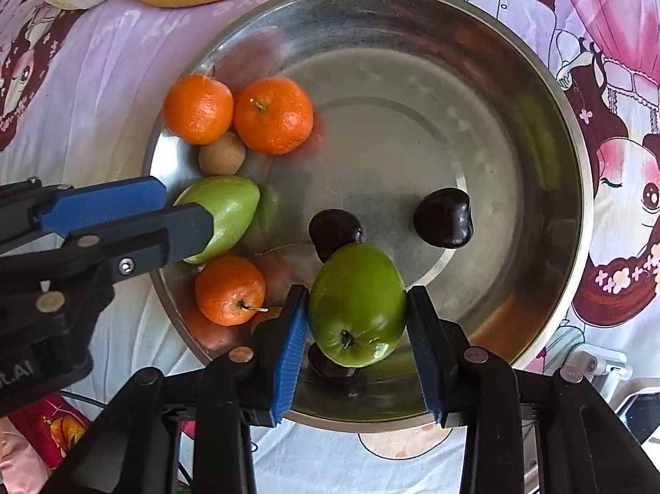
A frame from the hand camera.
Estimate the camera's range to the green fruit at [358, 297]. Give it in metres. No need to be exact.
0.10
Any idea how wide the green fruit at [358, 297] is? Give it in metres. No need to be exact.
0.03
